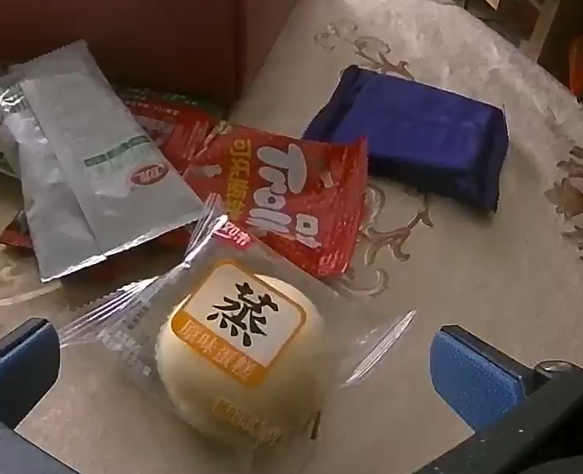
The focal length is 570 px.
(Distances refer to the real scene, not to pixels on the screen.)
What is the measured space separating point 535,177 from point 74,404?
0.251 metres

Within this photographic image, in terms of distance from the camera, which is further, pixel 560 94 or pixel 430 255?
pixel 560 94

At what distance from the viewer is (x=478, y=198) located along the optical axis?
10.61 inches

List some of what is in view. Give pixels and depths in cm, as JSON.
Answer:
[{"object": "wrapped steamed cake", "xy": [241, 354], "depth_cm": 17.8}, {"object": "red Trolli pack", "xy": [288, 192], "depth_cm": 25.5}, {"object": "dark blue pack", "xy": [411, 140], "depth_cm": 28.4}, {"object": "grey packet", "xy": [88, 169], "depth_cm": 23.1}, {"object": "red open box", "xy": [64, 15], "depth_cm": 28.0}]

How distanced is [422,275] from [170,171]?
118 millimetres

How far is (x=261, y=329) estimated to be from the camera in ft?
0.597

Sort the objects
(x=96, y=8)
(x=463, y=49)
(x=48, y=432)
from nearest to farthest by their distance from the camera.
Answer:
(x=48, y=432), (x=96, y=8), (x=463, y=49)

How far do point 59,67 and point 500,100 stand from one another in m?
0.254

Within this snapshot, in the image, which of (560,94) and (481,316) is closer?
(481,316)

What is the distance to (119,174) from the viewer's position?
0.232 metres

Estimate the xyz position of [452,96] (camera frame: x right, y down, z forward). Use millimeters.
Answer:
(91, -77, 307)

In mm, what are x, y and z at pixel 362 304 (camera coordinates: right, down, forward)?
(30, 28, 239)

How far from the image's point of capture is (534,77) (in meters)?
0.348

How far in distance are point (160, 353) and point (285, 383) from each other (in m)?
0.042

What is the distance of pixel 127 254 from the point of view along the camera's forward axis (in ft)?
0.768

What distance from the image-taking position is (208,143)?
0.259 m

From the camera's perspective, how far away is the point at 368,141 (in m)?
0.283

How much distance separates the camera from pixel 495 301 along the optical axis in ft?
0.801
